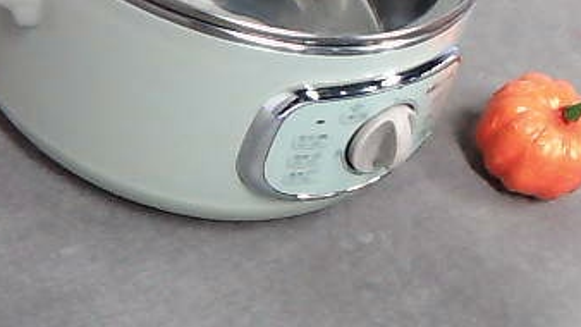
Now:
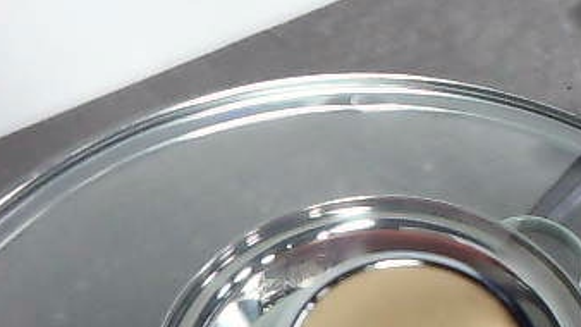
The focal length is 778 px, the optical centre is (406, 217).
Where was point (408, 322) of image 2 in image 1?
out of view
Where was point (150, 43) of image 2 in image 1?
out of view
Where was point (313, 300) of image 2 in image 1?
out of view
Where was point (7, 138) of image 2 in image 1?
out of view
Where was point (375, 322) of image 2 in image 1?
out of view
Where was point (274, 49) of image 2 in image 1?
out of view
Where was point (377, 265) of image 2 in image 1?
out of view
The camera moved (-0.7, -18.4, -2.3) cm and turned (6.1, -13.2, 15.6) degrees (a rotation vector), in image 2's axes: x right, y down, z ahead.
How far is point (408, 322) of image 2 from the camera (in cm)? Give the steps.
In image 1: out of view, so can't triangulate
Depth by eye ≈ 11.8 cm
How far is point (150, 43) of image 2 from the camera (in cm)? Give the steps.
In image 1: out of view, so can't triangulate
Depth by eye ≈ 81.4 cm
